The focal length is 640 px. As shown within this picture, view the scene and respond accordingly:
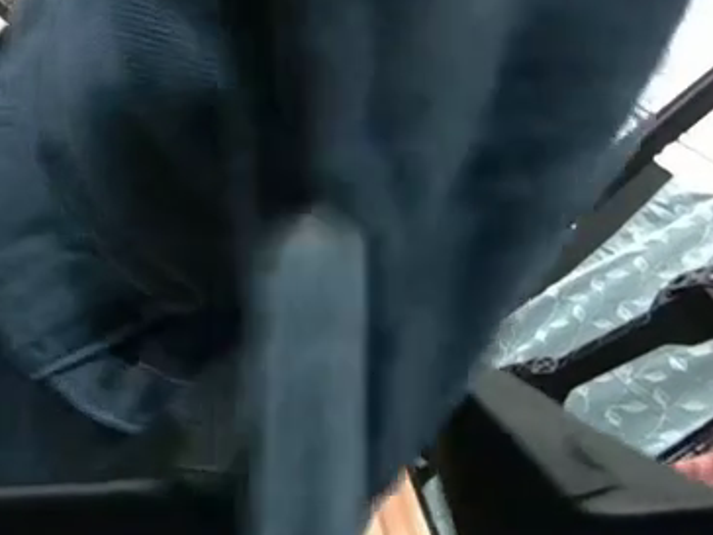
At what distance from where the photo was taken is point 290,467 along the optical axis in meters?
0.065

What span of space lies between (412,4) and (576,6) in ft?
0.065

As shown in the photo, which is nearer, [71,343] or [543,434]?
[543,434]

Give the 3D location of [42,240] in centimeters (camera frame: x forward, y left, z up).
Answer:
(11.1, 5.7, 0.5)

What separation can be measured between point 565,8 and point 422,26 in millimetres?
17

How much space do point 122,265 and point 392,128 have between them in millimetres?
59

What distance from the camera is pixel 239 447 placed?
0.210ft

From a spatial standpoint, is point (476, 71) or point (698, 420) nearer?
point (476, 71)

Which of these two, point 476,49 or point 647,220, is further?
point 647,220

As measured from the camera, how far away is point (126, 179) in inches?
3.60

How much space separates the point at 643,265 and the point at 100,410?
281.7 cm

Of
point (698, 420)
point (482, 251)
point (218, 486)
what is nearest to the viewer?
point (218, 486)

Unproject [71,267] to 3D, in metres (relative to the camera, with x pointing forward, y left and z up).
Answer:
(0.111, 0.051, 0.000)

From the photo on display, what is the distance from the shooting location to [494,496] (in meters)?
0.079

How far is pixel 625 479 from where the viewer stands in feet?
0.210

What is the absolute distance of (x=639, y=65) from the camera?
75 millimetres

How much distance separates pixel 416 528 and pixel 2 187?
2.042 feet

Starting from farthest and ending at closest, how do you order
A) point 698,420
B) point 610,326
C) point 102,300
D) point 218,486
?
point 610,326 → point 698,420 → point 102,300 → point 218,486

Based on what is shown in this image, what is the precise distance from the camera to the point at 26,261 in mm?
112

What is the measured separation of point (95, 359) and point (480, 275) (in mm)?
72

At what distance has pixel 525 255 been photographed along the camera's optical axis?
3.11 inches

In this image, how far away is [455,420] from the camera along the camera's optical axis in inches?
3.48

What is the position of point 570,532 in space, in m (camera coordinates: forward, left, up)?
(0.063, -0.021, -0.026)
